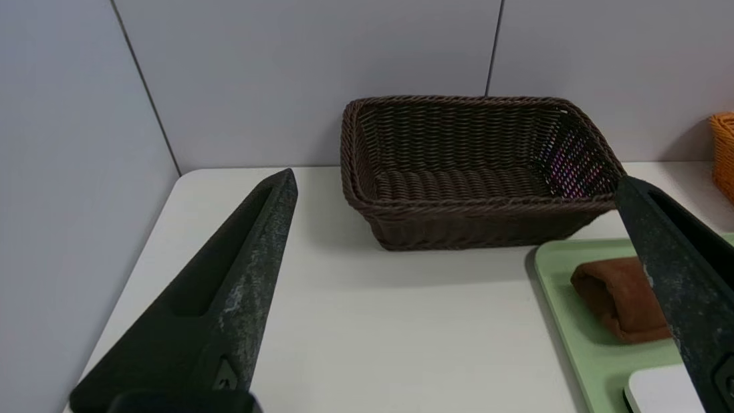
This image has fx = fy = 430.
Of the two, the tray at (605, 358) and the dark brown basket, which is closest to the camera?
The tray
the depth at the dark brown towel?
Approx. 39.3 centimeters
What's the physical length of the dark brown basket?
Approx. 29.0 centimeters
